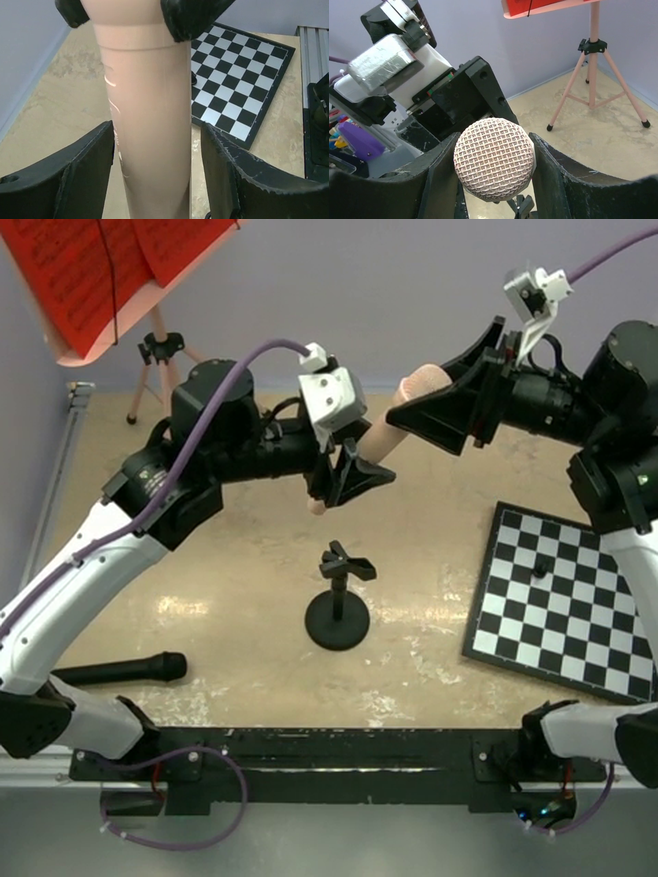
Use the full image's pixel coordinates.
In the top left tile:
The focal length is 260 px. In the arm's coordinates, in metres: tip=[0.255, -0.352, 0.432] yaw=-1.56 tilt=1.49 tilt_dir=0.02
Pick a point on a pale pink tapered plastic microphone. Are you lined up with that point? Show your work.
Pale pink tapered plastic microphone: pixel (152, 117)
Going straight down, the gripper lands at: (156, 126)
Offset right in the image ≈ 0.008 m
Offset up in the image ≈ -0.024 m, ignoring height (the point only appears above the landing spot because of the viewpoint)
Image right, in the arm's axes = (cos(yaw), sin(yaw)) = (cos(-1.56), sin(-1.56)) = (0.011, -1.000)
Image up, in the arm's axes = (-sin(yaw), cos(yaw)) = (1.000, 0.011)
Move = offset right * image right + offset up * image up = 0.008 * (0.011, -1.000) + (-0.024) * (1.000, 0.011) = (-0.024, -0.008) m
Goal = tip + move = (0.255, -0.352) + (-0.024, -0.008) = (0.231, -0.360) m
Length of the move = sqrt((-0.024)^2 + (-0.008)^2) = 0.025 m
Lined up (within 0.02 m)? 0.025 >= 0.02, so no
